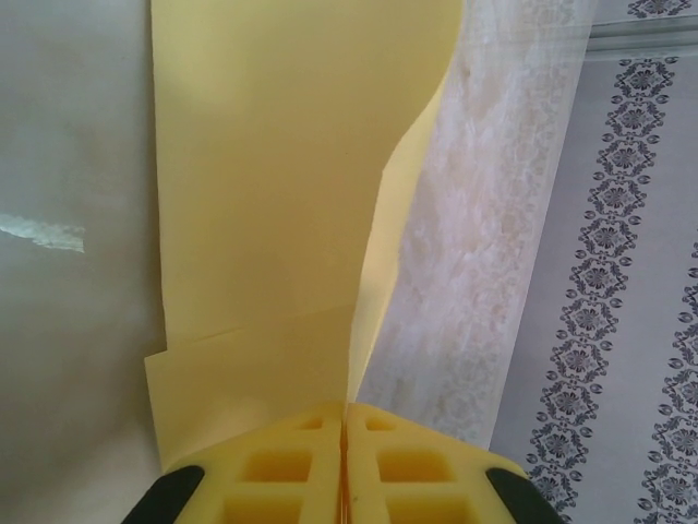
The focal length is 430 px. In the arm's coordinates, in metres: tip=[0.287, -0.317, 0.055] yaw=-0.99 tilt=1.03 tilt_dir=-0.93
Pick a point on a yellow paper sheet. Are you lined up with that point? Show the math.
Yellow paper sheet: pixel (273, 164)
Spot straight below the gripper: (234, 373)
Gap right in the picture ~ 0.023 m
Gap up in the picture ~ 0.050 m
Picture right, in the arm's axes = (cos(yaw), sin(yaw)) = (cos(-0.99), sin(-0.99)) = (0.549, -0.836)
Picture up, in the arm's axes = (-sin(yaw), cos(yaw)) = (0.836, 0.549)
Move = gap right * picture right + gap up * picture up = 0.023 * (0.549, -0.836) + 0.050 * (0.836, 0.549) = (0.054, 0.008) m
Target = tip + move = (0.287, -0.317) + (0.054, 0.008) = (0.341, -0.309) m
Distance to move = sqrt(0.054**2 + 0.008**2) = 0.055 m
Lined up (within 0.02 m)? 0.055 >= 0.02, so no
